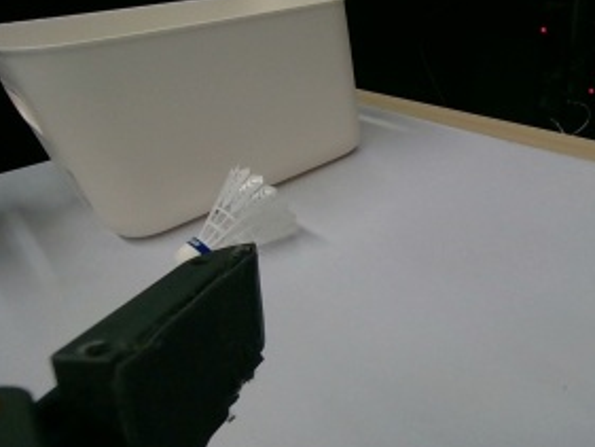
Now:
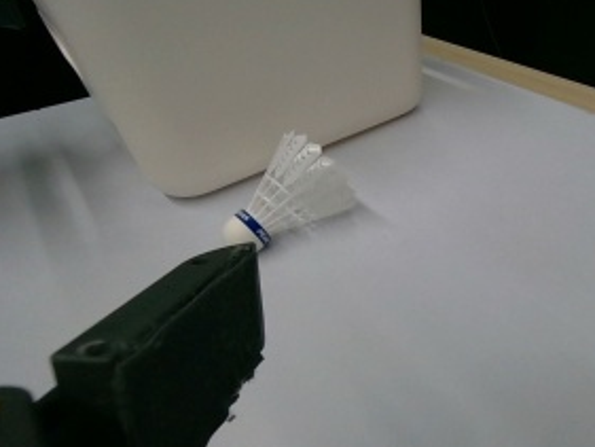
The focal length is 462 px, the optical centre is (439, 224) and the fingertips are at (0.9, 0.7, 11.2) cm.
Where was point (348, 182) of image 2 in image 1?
[289, 208]
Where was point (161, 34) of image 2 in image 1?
[117, 91]
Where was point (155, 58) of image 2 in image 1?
[111, 110]
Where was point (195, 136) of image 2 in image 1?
[148, 178]
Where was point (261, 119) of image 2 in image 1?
[209, 162]
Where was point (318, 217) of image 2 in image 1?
[264, 241]
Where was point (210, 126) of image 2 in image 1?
[162, 168]
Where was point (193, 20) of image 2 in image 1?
[146, 77]
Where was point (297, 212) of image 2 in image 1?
[243, 237]
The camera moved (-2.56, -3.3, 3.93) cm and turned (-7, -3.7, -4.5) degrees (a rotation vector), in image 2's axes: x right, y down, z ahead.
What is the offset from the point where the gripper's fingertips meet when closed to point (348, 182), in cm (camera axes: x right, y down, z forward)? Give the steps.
In image 1: (289, 208)
Lens distortion: small
Corrected for the turn = (289, 208) rotated by (7, 3.7, 4.5) degrees = (324, 141)
Parallax in y = 141 - 182 = -41 px
Pixels from centre = 141 - 224 = -83 px
Depth = (focal length * move down - pixels from centre * move ahead) / parallax = (462 * (-3.3) - (-83) * 3.93) / (-41) = (-1524.6 - (-326.19)) / (-41) = -1198.41 / (-41) = 29.2 cm
Right of the camera = (x - centre x) * depth / focal length = (348 - 439) * 29.2 / 462 = -5.8 cm
Down from the camera = (y - centre y) * depth / focal length = (182 - 224) * 29.2 / 462 = -2.7 cm
From the fingertips = (right, down, depth) - fingertips = (-5.8, -2.7, 29.2) - (0.9, 0.7, 11.2) = (-6.7, -3.4, 18.0) cm
Between the fingers? no
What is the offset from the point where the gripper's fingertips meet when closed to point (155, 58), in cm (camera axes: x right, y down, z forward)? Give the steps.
In image 1: (111, 110)
Lens distortion: small
Corrected for the turn = (111, 110) rotated by (7, 3.7, 4.5) degrees = (154, 30)
Parallax in y = 30 - 58 = -28 px
Pixels from centre = 30 - 224 = -194 px
Depth = (focal length * move down - pixels from centre * move ahead) / parallax = (462 * (-3.3) - (-194) * 3.93) / (-28) = (-1524.6 - (-762.42)) / (-28) = -762.18 / (-28) = 27.2 cm
Right of the camera ~ -16.9 cm
Down from the camera ~ -9.8 cm
From the fingertips = (right, down, depth) - fingertips = (-16.9, -9.8, 27.2) - (0.9, 0.7, 11.2) = (-17.8, -10.5, 16.0) cm
Between the fingers? no
